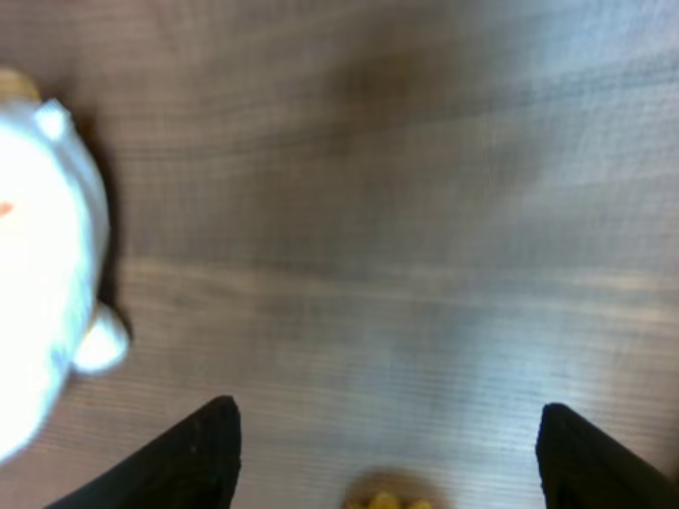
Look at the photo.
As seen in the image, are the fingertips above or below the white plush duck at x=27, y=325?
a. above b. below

b.

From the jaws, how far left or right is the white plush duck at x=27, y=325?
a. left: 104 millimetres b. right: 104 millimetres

a.

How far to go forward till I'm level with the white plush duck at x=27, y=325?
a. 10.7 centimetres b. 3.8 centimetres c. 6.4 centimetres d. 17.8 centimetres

b.

